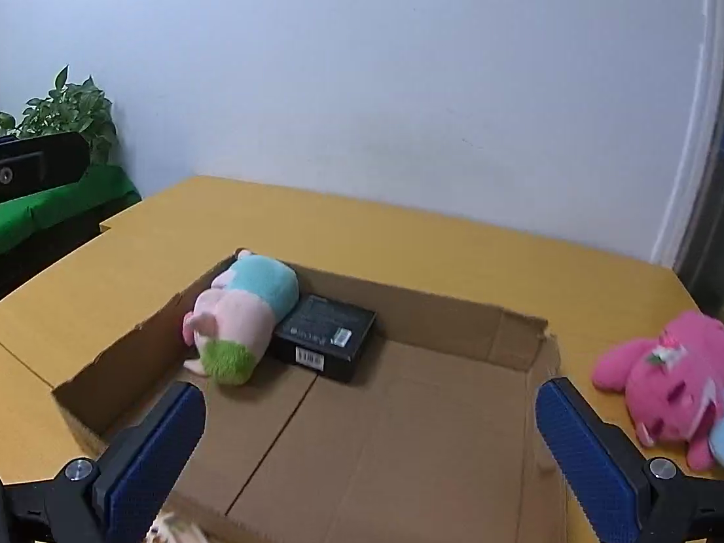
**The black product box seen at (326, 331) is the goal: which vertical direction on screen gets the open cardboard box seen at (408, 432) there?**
Up

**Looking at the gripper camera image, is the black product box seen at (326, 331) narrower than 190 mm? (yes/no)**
Yes

